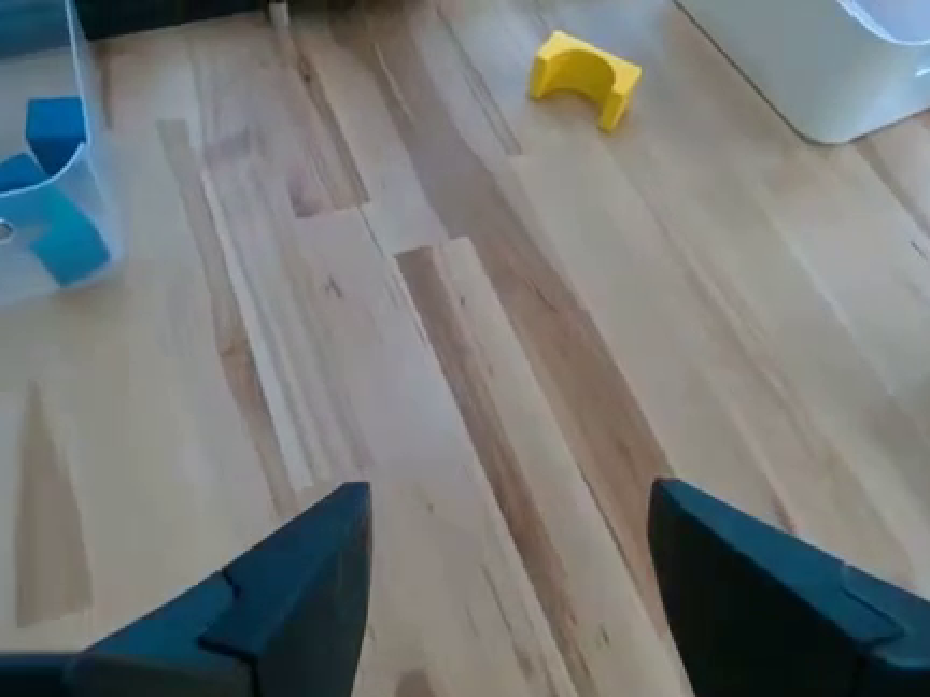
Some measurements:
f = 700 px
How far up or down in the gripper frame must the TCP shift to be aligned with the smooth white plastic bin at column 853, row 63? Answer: Looks like 0.091 m up.
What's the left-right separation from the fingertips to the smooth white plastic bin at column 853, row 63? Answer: Just about 0.218 m to the right.
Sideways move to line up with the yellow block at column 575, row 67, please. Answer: Approximately 0.066 m to the right.
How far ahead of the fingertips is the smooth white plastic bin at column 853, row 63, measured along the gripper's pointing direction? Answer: Something like 0.341 m.
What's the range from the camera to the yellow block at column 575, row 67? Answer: 0.441 m or so.
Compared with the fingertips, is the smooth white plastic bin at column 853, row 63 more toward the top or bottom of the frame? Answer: The smooth white plastic bin at column 853, row 63 is closer to the top edge than the fingertips.
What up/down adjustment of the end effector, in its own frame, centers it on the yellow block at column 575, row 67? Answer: You need 0.091 m up.
